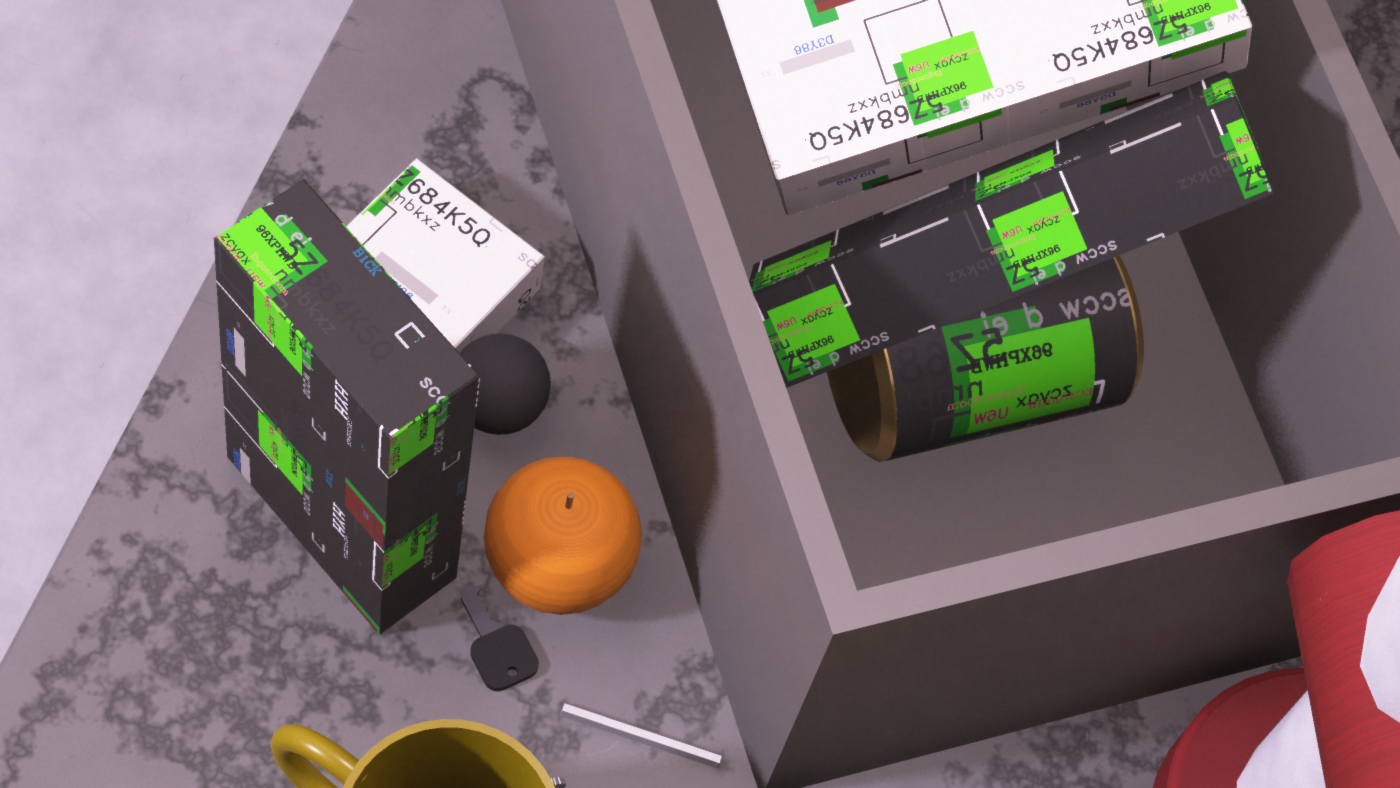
The distance of the box at (343,404) from the ball at (507,382) is about 157 millimetres.
The camera depth at the ball at (507,382) is 1117 millimetres.
The vector from the key at (498,646) to the spot at (1275,663) has a length of 307 millimetres.
distance from the can at (999,368) to the spot at (807,374) is roughly 87 millimetres
The camera sees the key at (498,646) at a depth of 1106 millimetres.
The photo places the spot at (807,374) at a depth of 1068 millimetres.
